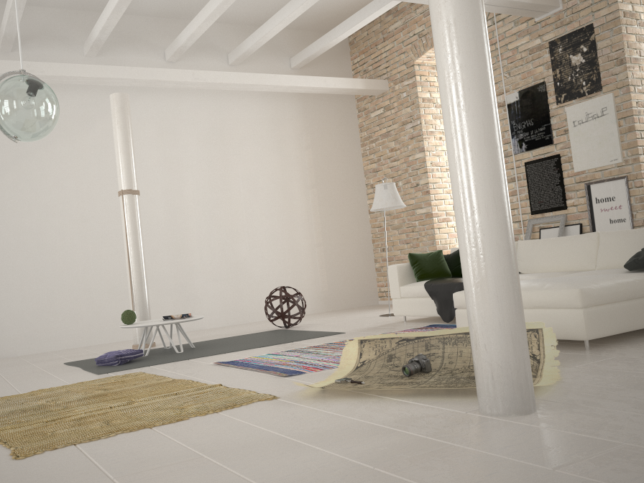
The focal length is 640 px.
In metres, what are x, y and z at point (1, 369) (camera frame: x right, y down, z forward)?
(-3.44, 1.39, 6.57)

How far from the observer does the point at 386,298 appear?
437 inches

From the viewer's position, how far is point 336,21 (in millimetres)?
10800

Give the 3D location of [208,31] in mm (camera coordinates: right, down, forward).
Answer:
(-1782, -3305, 9981)

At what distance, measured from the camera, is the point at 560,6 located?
7.97 m

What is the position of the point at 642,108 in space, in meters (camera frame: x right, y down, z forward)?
(3.48, -1.46, 7.47)

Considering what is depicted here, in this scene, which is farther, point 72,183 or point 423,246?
point 423,246

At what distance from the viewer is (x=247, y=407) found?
11.6 feet

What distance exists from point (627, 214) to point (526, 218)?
4.35 ft

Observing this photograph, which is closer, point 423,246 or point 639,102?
point 639,102

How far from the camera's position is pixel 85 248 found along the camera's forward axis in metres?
8.62

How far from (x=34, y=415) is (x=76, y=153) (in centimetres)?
565

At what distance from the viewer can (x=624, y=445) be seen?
2.35 metres

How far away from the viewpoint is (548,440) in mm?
2467

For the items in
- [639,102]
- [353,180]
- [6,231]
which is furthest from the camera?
[353,180]

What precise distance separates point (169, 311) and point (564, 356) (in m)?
6.21

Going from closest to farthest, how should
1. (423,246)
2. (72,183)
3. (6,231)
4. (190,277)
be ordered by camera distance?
(6,231) → (72,183) → (190,277) → (423,246)

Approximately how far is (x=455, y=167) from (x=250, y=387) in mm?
2028

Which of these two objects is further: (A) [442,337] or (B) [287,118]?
(B) [287,118]

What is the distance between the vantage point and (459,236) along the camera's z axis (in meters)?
2.99

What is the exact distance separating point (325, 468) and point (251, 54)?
8.39 meters

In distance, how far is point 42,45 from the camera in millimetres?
8552

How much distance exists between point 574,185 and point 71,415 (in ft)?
21.2
